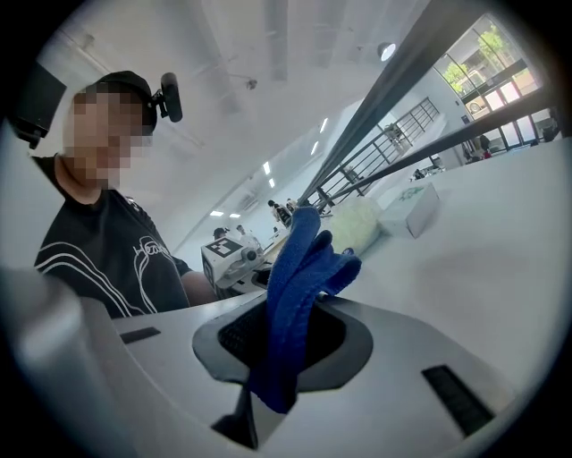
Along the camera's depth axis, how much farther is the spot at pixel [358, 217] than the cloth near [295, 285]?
My estimate is 0.4 feet.

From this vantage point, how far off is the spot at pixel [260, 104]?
Somewhere near 8.1 feet.

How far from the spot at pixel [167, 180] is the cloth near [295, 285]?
Somewhere around 12.8 feet.

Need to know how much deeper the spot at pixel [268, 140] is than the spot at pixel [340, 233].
Roughly 8.7 feet farther from the camera.

